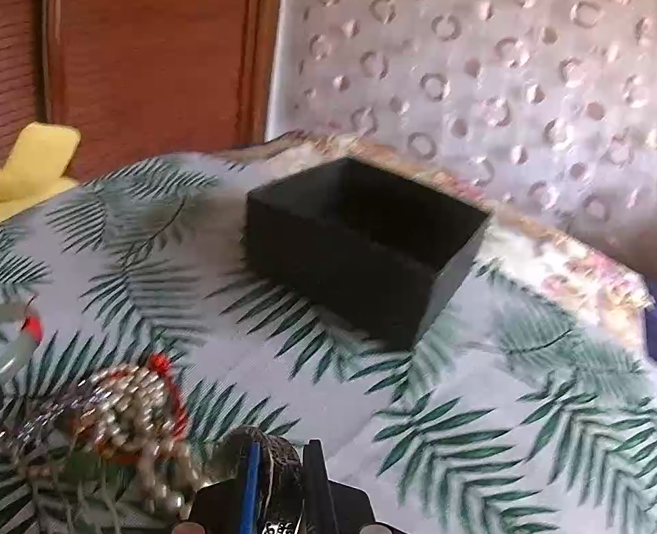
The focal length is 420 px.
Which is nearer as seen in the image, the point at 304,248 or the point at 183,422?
the point at 183,422

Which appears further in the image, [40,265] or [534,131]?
[534,131]

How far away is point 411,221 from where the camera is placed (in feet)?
1.074

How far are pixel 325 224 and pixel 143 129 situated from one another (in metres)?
0.992

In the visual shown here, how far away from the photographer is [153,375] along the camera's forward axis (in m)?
0.187

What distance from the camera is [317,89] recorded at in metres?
2.199

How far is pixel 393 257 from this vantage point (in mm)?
212

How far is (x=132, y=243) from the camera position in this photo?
0.294 metres

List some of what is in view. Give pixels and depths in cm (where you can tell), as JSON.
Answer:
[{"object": "engraved dark metal bangle", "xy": [276, 503]}, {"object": "open black box", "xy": [351, 246], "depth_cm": 22.4}]

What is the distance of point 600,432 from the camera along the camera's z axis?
20.7 centimetres

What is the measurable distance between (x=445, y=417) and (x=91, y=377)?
18.5cm

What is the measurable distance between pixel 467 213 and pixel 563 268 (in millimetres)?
967

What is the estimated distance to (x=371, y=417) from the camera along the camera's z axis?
19.4 centimetres

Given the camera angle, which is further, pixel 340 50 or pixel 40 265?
pixel 340 50

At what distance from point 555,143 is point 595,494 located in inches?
77.73

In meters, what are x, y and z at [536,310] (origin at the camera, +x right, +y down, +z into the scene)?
(0.167, 0.027, 0.303)

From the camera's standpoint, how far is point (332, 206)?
1.123ft

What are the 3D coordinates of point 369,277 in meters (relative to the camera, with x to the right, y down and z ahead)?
(0.022, 0.006, 0.227)
